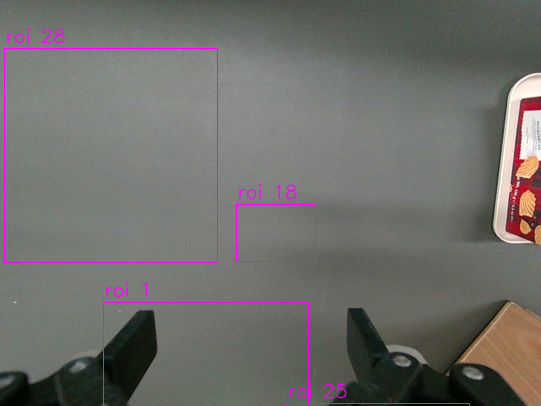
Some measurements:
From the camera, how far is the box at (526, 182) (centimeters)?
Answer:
50.0
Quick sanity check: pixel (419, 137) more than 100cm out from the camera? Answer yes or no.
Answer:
No
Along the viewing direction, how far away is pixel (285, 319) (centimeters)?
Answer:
60.1
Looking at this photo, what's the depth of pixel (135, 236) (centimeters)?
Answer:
57.5
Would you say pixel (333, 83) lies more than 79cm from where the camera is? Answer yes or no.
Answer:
No
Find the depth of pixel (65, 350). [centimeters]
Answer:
63.5
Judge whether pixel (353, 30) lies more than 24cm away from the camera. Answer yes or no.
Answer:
Yes
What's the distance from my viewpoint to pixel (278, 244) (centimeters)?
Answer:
56.8
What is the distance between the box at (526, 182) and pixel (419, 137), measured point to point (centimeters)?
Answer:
17.5
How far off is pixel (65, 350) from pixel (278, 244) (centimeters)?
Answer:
47.2
